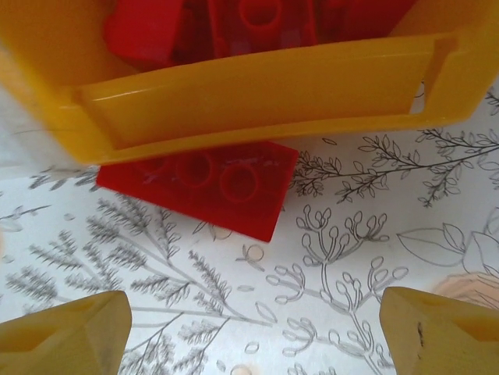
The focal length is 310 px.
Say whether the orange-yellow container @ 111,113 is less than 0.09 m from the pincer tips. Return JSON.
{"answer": true}

